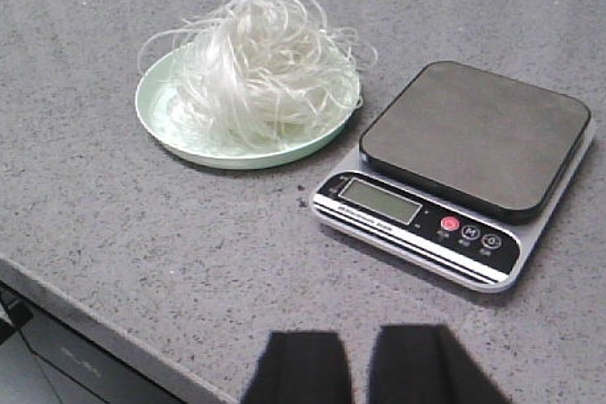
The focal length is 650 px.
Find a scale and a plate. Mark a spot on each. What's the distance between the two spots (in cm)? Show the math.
Scale: at (452, 184), depth: about 43.2 cm
Plate: at (153, 94), depth: about 54.5 cm
Difference in the image plane: about 24.4 cm
Depth difference = 54.5 - 43.2 = 11.3 cm
Distance = sqrt(difference in the image plane^2 + depth difference^2) = sqrt(24.4^2 + 11.3^2) = 26.9 cm
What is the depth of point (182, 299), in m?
0.407
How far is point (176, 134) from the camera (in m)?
0.514
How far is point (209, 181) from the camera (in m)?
0.487
